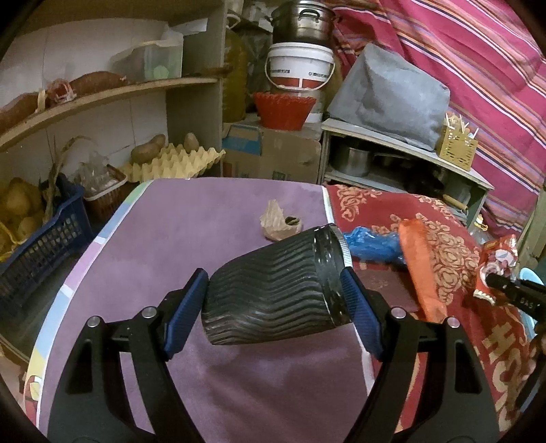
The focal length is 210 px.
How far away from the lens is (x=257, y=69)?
2.744 feet

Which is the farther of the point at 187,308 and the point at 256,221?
the point at 256,221

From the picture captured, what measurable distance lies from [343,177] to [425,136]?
0.391 m

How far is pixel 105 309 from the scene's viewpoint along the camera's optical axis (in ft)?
0.527

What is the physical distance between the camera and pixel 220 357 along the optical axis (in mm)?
149

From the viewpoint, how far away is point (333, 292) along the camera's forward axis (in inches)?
3.51

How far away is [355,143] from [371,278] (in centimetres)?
72.3

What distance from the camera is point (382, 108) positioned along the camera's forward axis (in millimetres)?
661

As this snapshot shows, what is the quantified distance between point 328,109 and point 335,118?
51mm

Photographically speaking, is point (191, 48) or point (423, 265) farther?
point (191, 48)

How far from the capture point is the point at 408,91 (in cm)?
56.2

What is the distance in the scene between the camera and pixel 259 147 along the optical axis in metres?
0.683

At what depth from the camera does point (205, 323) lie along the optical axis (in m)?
0.097

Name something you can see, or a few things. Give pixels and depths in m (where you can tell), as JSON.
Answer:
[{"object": "red basket", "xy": [283, 109], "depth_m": 0.649}, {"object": "white bucket", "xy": [300, 72], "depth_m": 0.723}, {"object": "black ribbed cup", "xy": [273, 286], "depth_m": 0.090}, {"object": "dark blue crate", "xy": [38, 245]}, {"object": "egg tray", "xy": [171, 164], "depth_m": 0.596}, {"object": "crumpled brown paper", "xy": [278, 225], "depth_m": 0.256}]

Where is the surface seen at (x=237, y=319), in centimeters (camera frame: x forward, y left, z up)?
(9.1, 1.7, -4.9)

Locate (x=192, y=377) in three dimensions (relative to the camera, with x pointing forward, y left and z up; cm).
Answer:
(12.9, 6.7, -13.4)

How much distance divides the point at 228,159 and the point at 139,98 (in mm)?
422

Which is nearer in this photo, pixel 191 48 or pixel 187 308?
pixel 187 308
